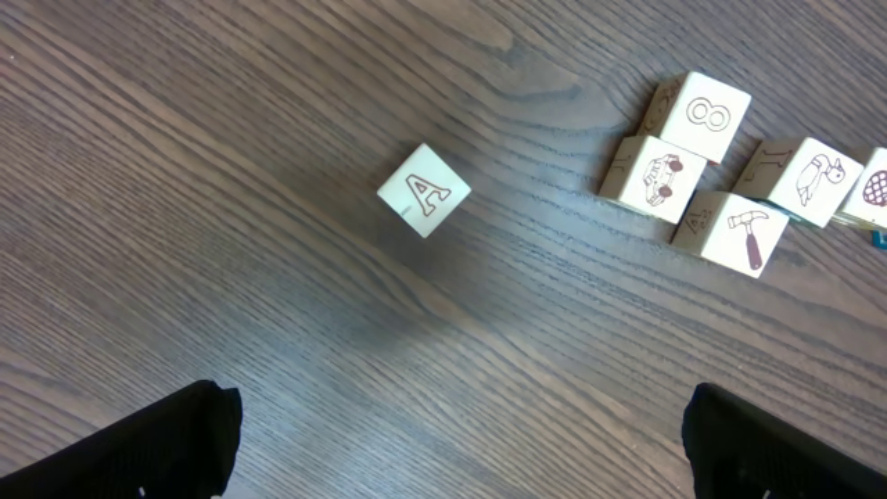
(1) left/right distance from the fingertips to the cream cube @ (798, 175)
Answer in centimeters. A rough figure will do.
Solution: right 15 centimeters
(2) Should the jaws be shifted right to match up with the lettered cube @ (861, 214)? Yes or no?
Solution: yes
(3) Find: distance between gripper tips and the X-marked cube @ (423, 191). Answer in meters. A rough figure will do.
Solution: 0.11 meters
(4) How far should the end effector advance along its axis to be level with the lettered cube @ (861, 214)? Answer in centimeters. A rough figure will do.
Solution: 11 centimeters
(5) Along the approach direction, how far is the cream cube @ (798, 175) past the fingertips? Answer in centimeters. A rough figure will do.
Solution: 12 centimeters
